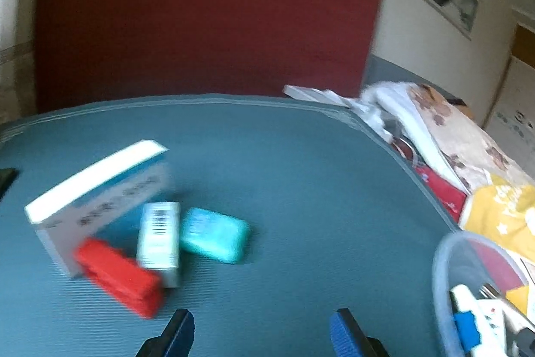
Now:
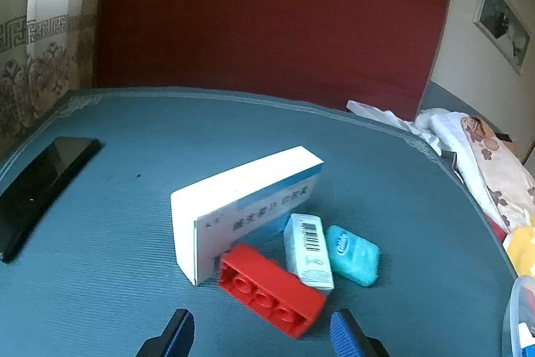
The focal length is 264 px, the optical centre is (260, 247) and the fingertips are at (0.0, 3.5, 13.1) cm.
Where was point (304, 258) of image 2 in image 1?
[147, 243]
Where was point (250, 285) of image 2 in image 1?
[100, 273]
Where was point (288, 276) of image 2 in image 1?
[126, 262]
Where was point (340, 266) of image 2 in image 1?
[193, 245]
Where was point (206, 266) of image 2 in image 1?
[71, 262]
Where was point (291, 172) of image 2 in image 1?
[129, 165]
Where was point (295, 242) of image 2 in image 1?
[143, 229]
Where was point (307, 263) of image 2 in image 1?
[149, 246]
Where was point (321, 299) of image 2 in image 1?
[155, 279]
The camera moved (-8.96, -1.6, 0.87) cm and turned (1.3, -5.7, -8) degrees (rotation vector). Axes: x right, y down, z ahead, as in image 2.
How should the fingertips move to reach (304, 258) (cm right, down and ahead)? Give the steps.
Match in image 1: (147, 243)
Lens distortion: small
Corrected for the turn = (147, 243) rotated by (-1.3, 5.7, 8) degrees = (178, 236)
Shift in x = 178 - 304 = -126 px
Pixels from centre = 178 - 260 = -82 px
Depth = (focal length * move right - pixels from centre * move ahead) / shift = (264 * (-8.96) - (-82) * 0.87) / (-126) = (-2365.44 - (-71.34)) / (-126) = -2294.1 / (-126) = 18.2 cm
Right of the camera = (x - centre x) * depth / focal length = (304 - 260) * 18.2 / 264 = 3.0 cm
Down from the camera = (y - centre y) * depth / focal length = (258 - 247) * 18.2 / 264 = 0.8 cm
From the fingertips = (right, down, depth) - fingertips = (3.0, 0.8, 18.2) - (0.0, 3.5, 13.1) = (3.0, -2.7, 5.1) cm
Would the fingertips close on that exact spot? no
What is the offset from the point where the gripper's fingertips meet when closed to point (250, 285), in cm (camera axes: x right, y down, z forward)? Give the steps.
Match in image 1: (100, 273)
Lens distortion: too large to triangulate
Depth by eye ~ 15.8 cm
Right of the camera = (x - centre x) * depth / focal length = (250 - 260) * 15.8 / 264 = -0.6 cm
Down from the camera = (y - centre y) * depth / focal length = (285 - 247) * 15.8 / 264 = 2.3 cm
From the fingertips = (right, down, depth) - fingertips = (-0.6, 2.3, 15.8) - (0.0, 3.5, 13.1) = (-0.6, -1.2, 2.7) cm
Would the fingertips close on that exact spot? no
